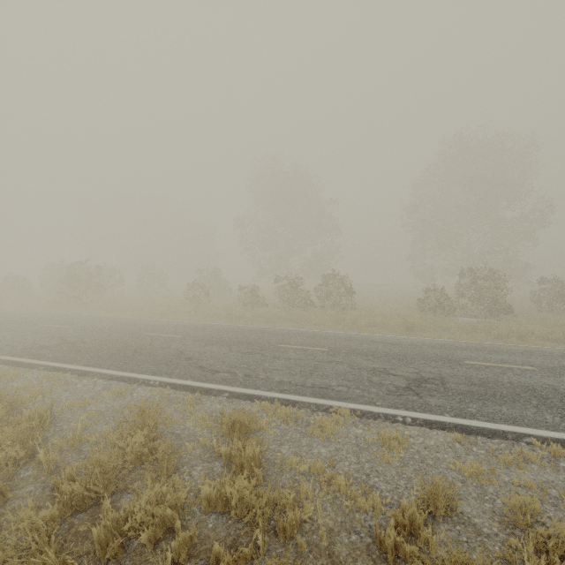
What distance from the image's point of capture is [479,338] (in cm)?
1277

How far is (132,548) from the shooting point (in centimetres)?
306

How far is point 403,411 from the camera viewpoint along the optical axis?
5.69 m

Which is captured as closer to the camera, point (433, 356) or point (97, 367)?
point (97, 367)

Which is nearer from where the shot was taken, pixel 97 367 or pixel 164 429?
pixel 164 429

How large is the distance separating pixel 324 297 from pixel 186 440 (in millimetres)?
15351

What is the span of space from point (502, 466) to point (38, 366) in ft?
36.6

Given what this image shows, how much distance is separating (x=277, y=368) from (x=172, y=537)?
487 centimetres

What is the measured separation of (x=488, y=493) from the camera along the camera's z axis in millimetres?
3805

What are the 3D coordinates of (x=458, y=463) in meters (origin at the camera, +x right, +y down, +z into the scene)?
(2.70, 2.78, 4.34)

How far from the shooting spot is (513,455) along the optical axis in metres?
4.38

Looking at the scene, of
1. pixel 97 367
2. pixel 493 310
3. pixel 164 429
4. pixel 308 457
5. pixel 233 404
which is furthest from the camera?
pixel 493 310

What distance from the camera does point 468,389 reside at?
6.61m

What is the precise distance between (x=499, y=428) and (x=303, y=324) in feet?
36.2

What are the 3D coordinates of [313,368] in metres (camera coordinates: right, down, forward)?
(0.88, 2.40, 7.89)

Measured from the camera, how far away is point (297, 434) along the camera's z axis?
5.12 m

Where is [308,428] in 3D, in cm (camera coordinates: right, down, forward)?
(49, 276, 533)

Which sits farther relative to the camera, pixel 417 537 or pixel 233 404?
pixel 233 404

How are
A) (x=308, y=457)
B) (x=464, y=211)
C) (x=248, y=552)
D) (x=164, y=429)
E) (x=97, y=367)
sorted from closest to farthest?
(x=248, y=552), (x=308, y=457), (x=164, y=429), (x=97, y=367), (x=464, y=211)

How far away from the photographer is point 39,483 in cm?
392
